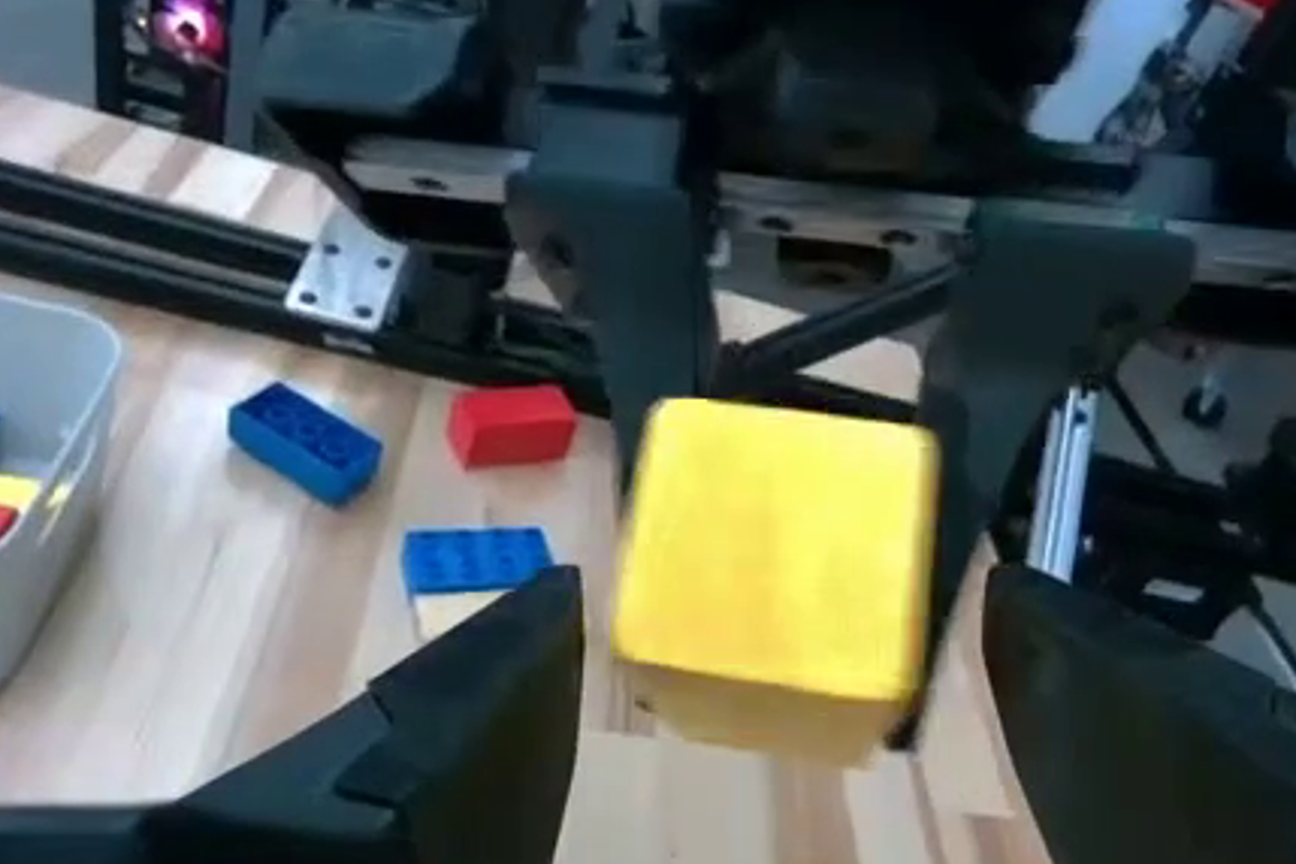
Next: overall length of the blue block at (282, 430).
7.2 cm
What is the true 3D distance from the red block at (512, 424) to the yellow block at (774, 584)?
42.2 cm
How wide is the blue block at (282, 430), so I know how far to open the claw?
3.6 cm
